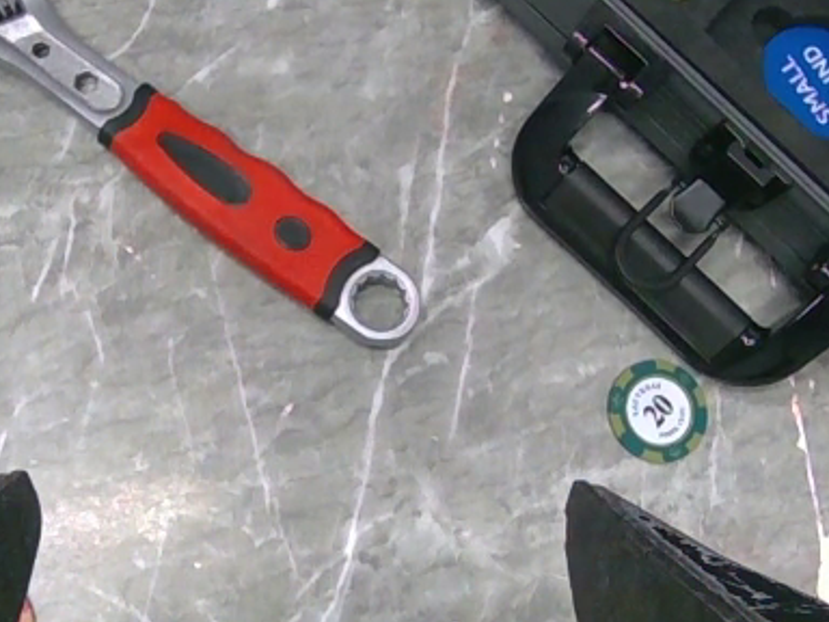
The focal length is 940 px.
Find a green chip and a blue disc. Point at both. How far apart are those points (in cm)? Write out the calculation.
Green chip: pixel (659, 409), depth: about 35.8 cm
Blue disc: pixel (819, 78), depth: about 35.4 cm
Offset across the image: about 14.0 cm
Depth offset = 35.8 - 35.4 = 0.4 cm
Distance = sqrt(offset across the image^2 + depth offset^2) = sqrt(14.0^2 + 0.4^2) = 14.0 cm
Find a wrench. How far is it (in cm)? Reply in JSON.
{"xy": [156, 150], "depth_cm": 34.0}
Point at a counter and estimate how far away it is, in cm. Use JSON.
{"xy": [286, 409], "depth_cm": 34.3}
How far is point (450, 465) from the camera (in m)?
0.347
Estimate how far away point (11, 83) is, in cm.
35.2
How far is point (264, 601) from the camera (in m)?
0.330
